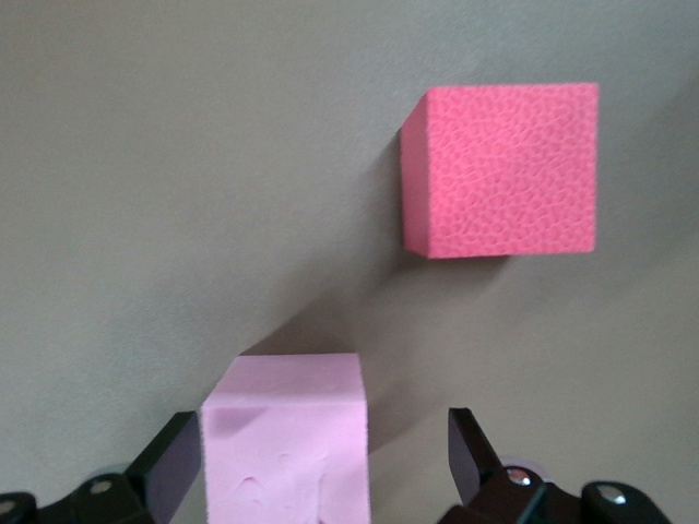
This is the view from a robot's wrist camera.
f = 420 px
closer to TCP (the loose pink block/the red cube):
the loose pink block
